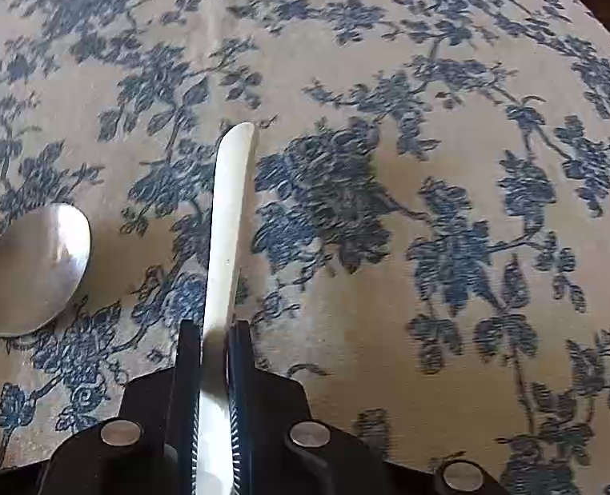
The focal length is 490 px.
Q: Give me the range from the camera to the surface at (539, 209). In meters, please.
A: 0.170 meters.
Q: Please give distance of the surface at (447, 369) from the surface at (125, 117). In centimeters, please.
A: 16.0 centimeters.
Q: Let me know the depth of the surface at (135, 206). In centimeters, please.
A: 16.9 centimeters.
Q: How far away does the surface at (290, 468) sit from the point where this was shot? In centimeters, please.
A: 7.7 centimeters.
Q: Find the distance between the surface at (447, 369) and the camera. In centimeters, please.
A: 13.8 centimeters.
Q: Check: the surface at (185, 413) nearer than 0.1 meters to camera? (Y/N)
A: Y.
